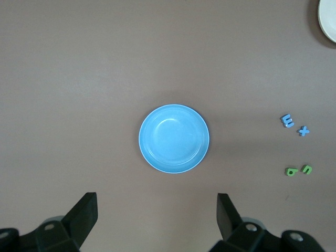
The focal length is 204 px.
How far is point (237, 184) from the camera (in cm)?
62.4
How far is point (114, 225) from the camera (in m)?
0.64
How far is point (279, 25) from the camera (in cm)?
56.0
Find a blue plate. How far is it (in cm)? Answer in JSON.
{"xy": [174, 138], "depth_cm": 59.6}
